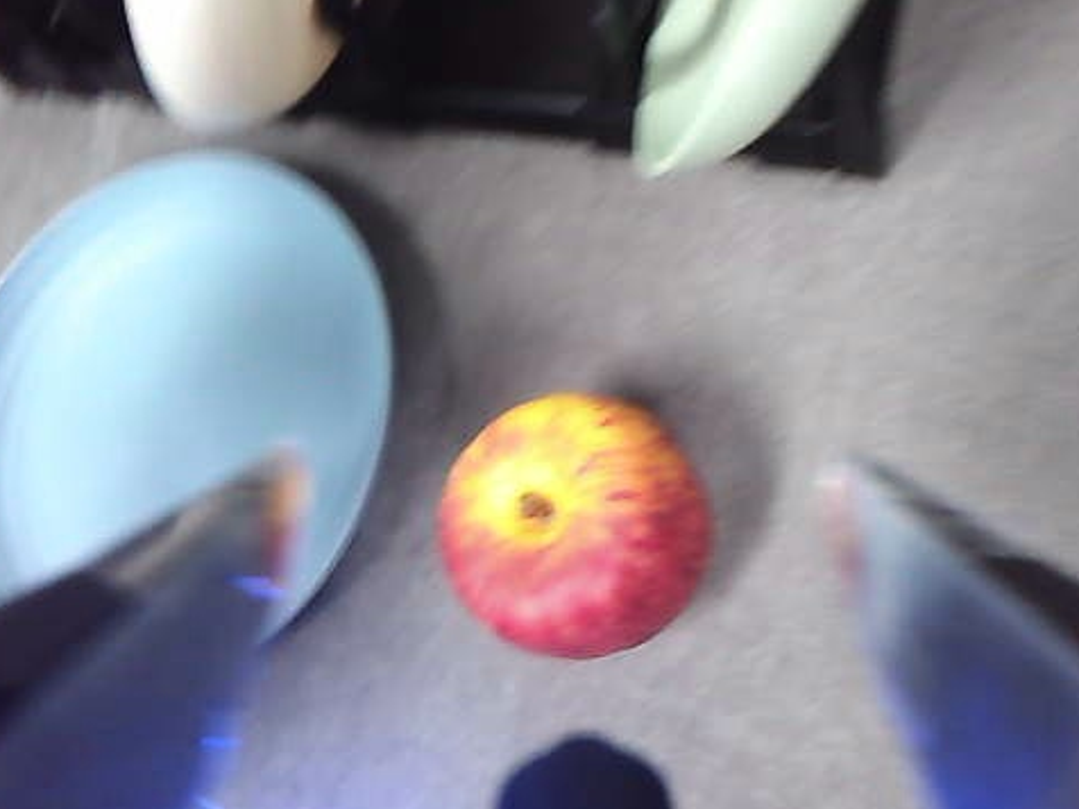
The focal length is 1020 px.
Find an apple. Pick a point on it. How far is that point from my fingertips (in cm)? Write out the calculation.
Where the fingertips would meet: at (567, 475), depth ≈ 13.4 cm
Apple: at (576, 522), depth ≈ 25.6 cm
Forward = object depth − fingertip depth = 25.6 − 13.4 = 12.2 cm
Right of the fingertips ≈ 0.2 cm
Down from the fingertips ≈ 3.5 cm
Total distance = √(forward² + right² + down²) = √(12.2² + 0.2² + 3.5²) = 12.7 cm
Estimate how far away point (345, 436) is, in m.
0.36
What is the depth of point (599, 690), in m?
0.30
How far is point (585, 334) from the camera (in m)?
0.34
